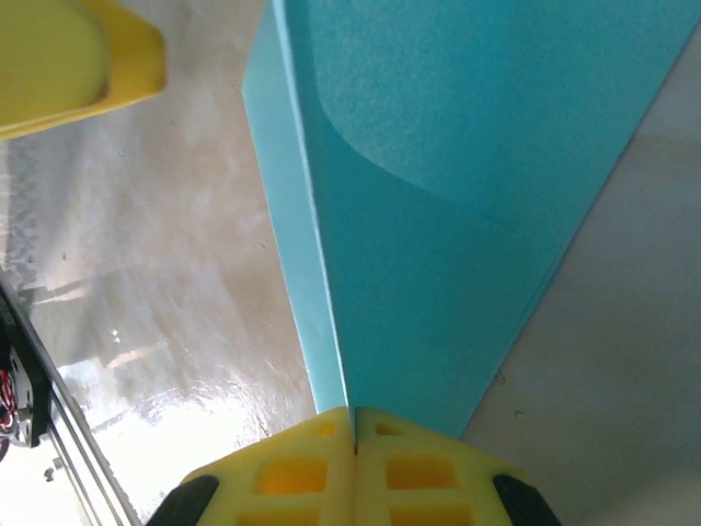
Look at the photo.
<question>Is the folded paper located at (438, 219) on the left or right of the gripper as seen in the photo?</question>
<answer>right</answer>
<question>Along the tool's pointing axis, how far past the tip is the folded paper located at (438, 219)? A rough figure will do.</question>
<answer>2cm</answer>
<question>Estimate the vertical offset, in the gripper frame, from the end-effector axis to the folded paper located at (438, 219). A rough figure will do.</question>
<answer>up 4cm</answer>
